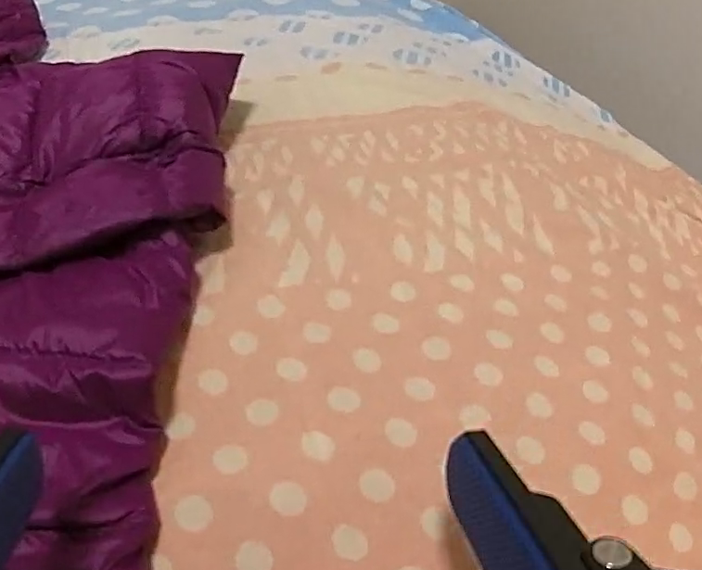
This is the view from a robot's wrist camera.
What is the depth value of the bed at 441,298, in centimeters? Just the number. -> 21.4
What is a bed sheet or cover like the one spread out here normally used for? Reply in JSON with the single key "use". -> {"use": "covering a bed"}
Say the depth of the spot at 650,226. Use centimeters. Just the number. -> 29.0
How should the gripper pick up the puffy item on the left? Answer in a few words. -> Gently pinch a fold of fabric
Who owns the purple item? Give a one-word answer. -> Unknown
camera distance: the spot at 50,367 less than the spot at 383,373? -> yes
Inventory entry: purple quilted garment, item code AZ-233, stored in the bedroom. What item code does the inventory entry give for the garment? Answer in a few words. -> Item code AZ-233
